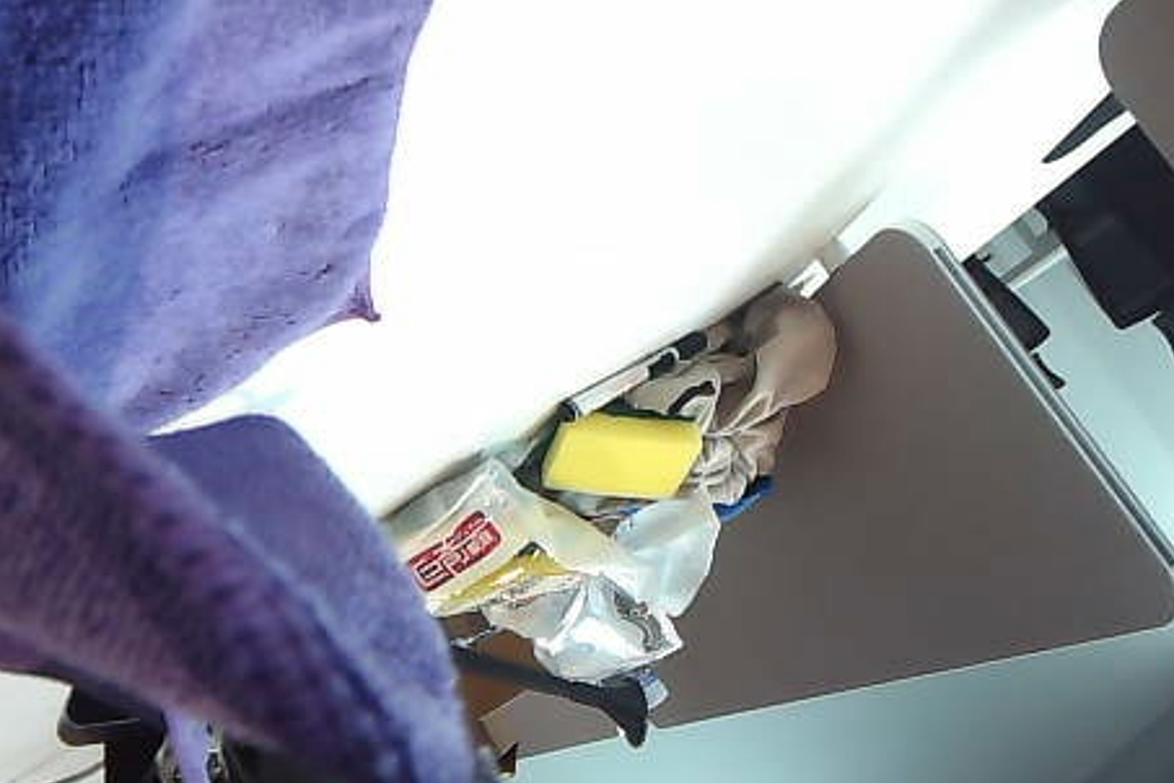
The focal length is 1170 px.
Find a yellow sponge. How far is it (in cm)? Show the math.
Position in the image: (605, 455)
Opposite edges: (549, 450), (697, 461)
Apparent size = sqrt((697 - 549)**2 + (461 - 450)**2) = 148 px
True size ~ 11.1 cm
Depth = focal length * true size / apparent size = 1170 * 11.1 / 148 = 87.8 cm
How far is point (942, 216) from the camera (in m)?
1.149
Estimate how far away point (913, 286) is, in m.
0.837
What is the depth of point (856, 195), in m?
0.778
